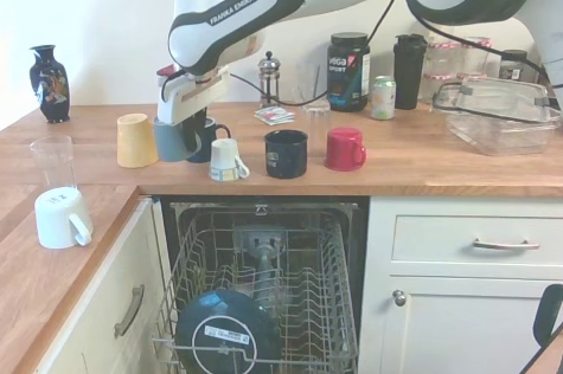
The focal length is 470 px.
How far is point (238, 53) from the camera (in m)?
0.78
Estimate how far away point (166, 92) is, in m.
0.85
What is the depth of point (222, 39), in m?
0.69
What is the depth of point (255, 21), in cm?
64.9
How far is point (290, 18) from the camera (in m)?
0.65
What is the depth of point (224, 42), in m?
0.69
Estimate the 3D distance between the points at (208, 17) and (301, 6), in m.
0.14
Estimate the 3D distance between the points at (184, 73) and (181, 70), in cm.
1.0
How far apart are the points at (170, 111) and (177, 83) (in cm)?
5.4
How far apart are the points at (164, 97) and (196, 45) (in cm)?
17.3
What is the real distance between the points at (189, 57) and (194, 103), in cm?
19.3
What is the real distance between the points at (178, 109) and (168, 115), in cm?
2.1
